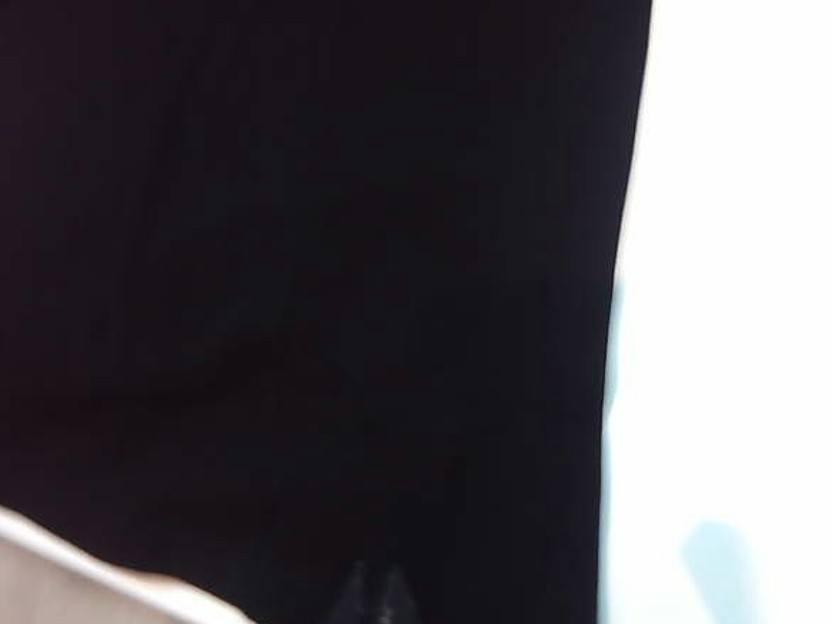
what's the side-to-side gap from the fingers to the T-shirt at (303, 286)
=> left 4.1 centimeters
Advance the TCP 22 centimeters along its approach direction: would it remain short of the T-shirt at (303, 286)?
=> no
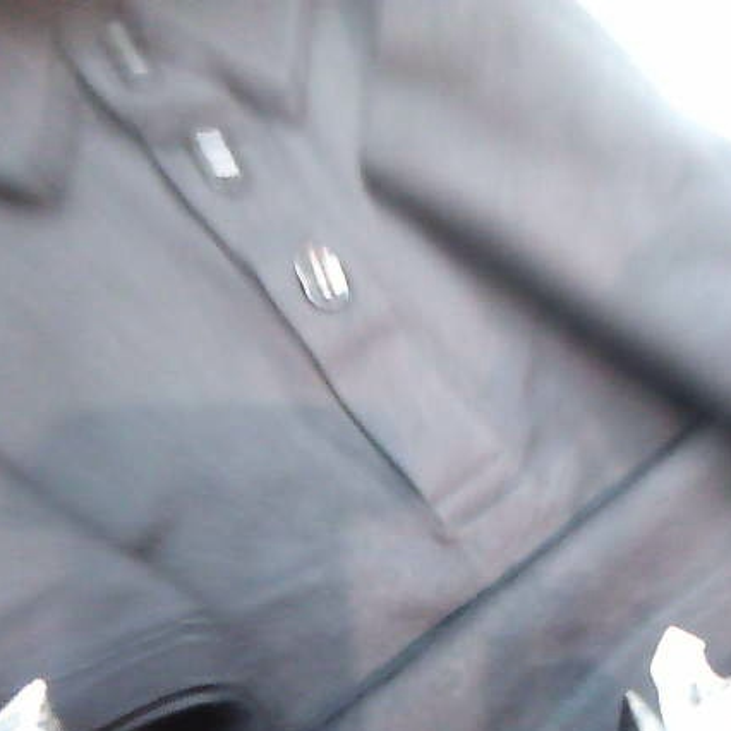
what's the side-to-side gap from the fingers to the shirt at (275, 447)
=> left 2.2 centimeters
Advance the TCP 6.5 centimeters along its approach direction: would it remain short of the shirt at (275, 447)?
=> yes
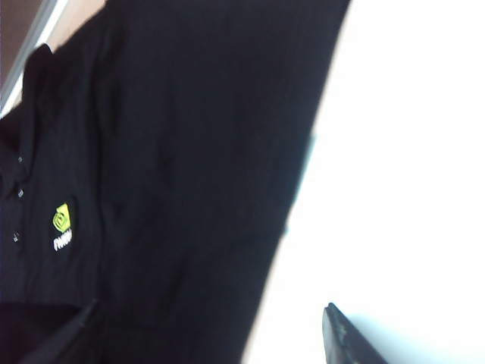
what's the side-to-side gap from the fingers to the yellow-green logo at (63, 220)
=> left 14.0 centimeters
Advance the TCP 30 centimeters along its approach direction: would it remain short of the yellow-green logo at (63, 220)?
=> no
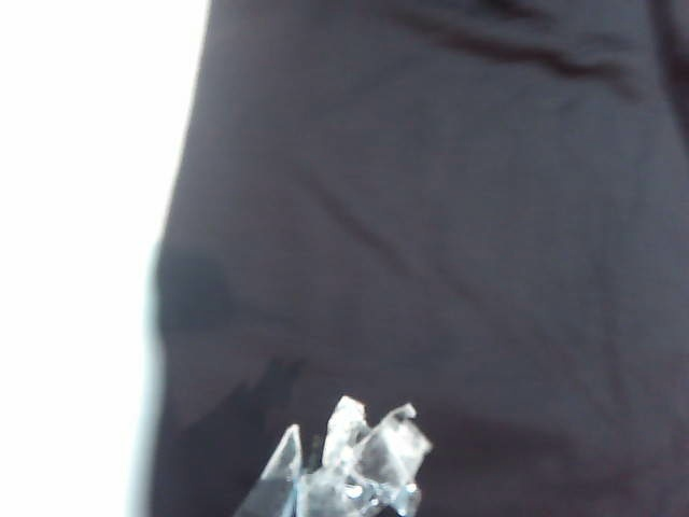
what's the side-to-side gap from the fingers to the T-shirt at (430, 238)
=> right 4.4 centimeters
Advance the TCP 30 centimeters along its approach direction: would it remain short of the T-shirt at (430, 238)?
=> no
